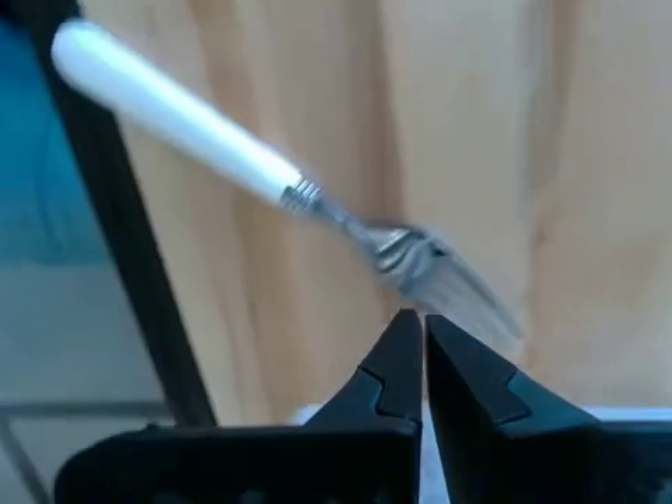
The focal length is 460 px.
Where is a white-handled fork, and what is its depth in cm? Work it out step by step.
Position in the image: (198, 119)
Edges: (55, 35), (520, 332)
Span in pixels = sqrt((520 - 55)**2 + (332 - 35)**2) = 552 px
Physical span ~ 17.3 cm
Distance = focal length * physical span / span in pixels = 460 * 17.3 / 552 = 14.4 cm
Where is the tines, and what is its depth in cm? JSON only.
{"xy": [438, 280], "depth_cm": 15.3}
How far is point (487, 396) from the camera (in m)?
0.065
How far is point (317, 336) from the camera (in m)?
0.170
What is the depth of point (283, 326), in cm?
17.1
